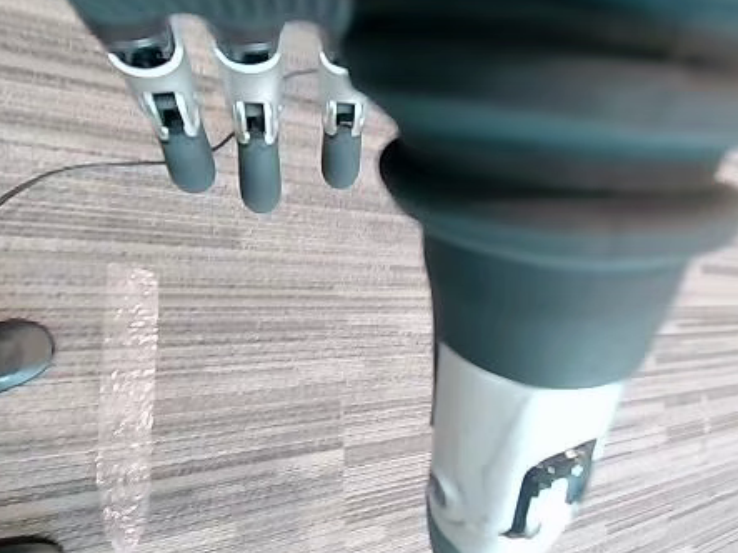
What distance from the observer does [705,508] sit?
120.7cm

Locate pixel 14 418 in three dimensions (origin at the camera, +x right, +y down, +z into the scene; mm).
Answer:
(-369, 148, 503)

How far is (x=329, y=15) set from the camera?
0.070 metres

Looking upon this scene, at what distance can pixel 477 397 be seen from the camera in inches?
3.00

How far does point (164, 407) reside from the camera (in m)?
0.583

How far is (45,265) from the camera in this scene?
53.1cm

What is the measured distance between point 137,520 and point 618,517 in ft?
3.039

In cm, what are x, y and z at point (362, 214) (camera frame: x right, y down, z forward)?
(-1.1, -9.4, 76.1)

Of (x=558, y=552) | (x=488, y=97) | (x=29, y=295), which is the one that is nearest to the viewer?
(x=488, y=97)

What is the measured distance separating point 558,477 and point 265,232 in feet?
2.049

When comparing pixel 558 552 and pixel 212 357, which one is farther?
pixel 558 552

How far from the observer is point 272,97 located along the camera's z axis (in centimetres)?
15.0

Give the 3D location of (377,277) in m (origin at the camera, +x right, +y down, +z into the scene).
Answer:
(0.012, 0.001, 0.767)

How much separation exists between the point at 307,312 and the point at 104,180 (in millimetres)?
299

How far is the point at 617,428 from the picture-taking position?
106.3 centimetres

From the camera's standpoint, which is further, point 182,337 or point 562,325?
point 182,337

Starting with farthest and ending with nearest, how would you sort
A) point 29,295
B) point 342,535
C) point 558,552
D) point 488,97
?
point 558,552 → point 342,535 → point 29,295 → point 488,97

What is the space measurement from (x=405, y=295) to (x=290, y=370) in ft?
0.734

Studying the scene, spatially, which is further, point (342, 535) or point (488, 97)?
point (342, 535)

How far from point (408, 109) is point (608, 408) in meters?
0.052

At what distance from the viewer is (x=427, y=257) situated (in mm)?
77

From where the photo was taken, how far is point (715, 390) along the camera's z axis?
128.0 centimetres

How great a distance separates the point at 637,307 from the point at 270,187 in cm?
14.3
